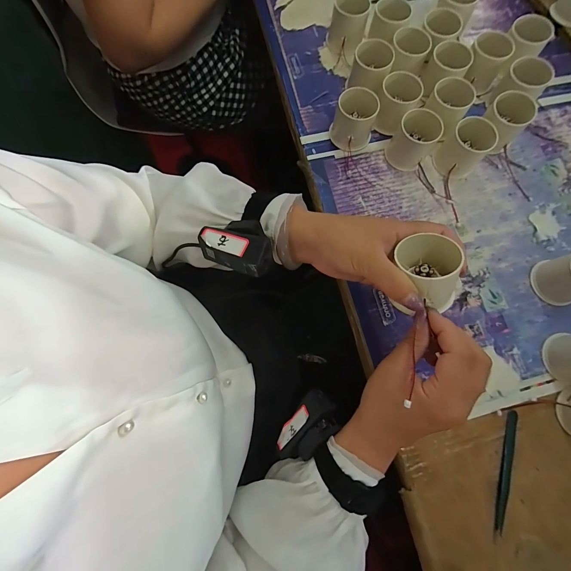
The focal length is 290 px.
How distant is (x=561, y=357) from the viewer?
318 millimetres

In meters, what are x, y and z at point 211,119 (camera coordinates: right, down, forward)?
(-0.162, -0.362, 0.627)

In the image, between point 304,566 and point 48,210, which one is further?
point 304,566

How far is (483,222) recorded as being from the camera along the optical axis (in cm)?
37.1

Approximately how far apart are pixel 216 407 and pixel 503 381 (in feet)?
1.038

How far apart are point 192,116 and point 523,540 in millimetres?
820

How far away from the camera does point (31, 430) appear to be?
0.149 metres

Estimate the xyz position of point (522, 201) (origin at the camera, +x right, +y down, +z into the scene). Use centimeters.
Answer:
(31.2, -11.0, 37.8)

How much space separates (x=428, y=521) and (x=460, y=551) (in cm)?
3.9

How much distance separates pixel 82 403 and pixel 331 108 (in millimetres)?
442

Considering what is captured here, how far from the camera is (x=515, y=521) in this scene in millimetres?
291

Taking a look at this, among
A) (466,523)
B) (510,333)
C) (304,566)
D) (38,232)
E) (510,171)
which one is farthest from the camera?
(510,171)

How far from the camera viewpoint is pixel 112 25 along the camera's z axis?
0.394 m

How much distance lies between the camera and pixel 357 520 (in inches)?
9.74

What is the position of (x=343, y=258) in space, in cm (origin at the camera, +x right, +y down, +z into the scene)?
(4.9, -2.3, 24.4)

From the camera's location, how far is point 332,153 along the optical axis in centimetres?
39.2

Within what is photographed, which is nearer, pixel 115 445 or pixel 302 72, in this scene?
pixel 115 445

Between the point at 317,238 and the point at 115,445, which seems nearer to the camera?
the point at 115,445

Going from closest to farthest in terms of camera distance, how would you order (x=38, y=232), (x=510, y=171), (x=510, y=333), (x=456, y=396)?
(x=38, y=232)
(x=456, y=396)
(x=510, y=333)
(x=510, y=171)

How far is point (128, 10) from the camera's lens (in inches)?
15.14

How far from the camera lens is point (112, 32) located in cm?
40.0

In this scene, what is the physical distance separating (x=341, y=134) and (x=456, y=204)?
0.179m

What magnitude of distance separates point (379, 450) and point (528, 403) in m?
0.204
